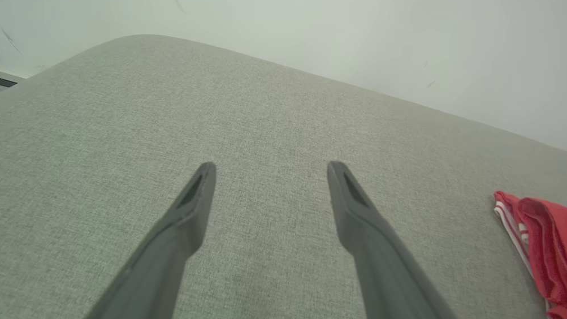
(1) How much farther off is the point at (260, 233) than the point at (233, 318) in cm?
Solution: 3.9cm
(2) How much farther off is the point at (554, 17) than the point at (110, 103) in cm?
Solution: 26.4cm
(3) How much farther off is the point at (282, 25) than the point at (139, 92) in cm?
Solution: 29.9cm
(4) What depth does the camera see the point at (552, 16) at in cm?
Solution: 53.8cm
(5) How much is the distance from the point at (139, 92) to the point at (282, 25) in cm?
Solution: 40.2cm
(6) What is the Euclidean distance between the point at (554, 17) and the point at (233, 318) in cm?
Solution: 77.8cm
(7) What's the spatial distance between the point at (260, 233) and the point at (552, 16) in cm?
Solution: 72.7cm
